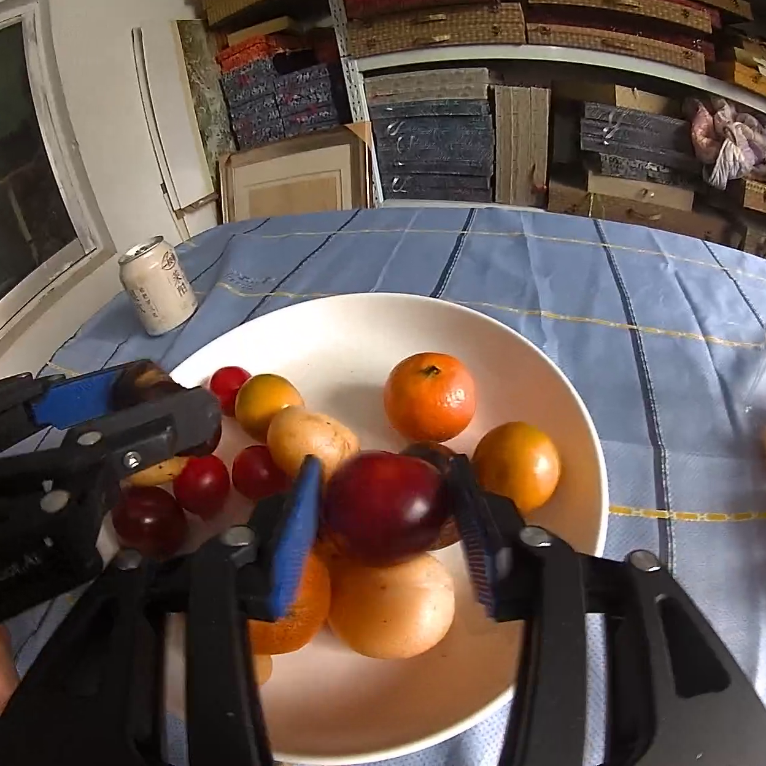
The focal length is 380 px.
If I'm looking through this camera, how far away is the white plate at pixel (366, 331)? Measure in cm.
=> I'd say 24 cm.
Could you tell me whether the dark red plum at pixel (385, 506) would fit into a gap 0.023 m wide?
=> No
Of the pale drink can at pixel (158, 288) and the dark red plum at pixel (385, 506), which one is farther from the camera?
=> It's the pale drink can.
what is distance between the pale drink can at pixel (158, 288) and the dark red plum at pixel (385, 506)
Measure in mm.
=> I'd say 319 mm.
